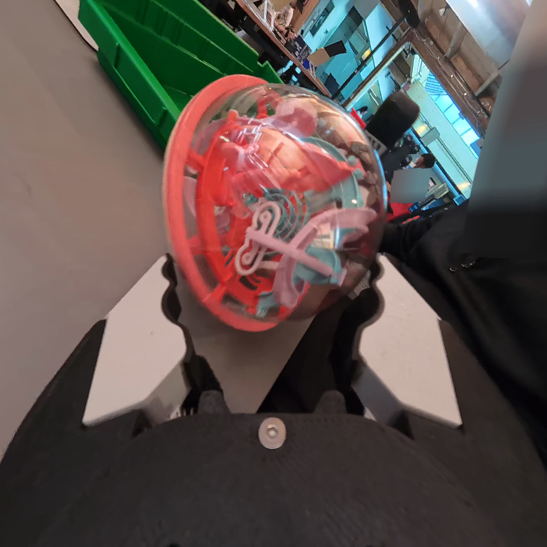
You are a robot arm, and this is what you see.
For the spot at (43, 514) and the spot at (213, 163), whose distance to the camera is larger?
the spot at (213, 163)

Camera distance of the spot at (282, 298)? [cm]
about 12.3 cm

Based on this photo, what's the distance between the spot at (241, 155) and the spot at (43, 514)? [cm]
about 12.9 cm

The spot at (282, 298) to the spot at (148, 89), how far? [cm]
about 24.1 cm

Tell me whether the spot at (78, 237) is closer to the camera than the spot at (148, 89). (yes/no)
yes

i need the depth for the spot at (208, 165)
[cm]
about 11.2 cm

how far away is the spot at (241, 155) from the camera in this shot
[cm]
about 11.5 cm

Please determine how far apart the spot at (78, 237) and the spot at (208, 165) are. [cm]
about 11.0 cm

